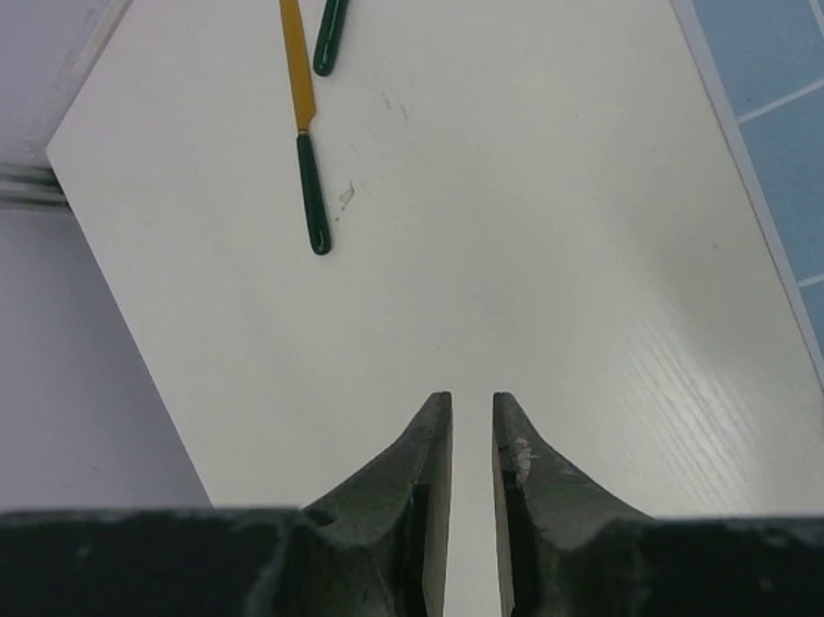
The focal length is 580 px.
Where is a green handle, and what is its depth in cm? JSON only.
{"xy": [316, 220], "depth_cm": 39.0}
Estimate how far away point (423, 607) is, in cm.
7.5
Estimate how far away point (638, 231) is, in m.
0.298
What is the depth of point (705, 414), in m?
0.290
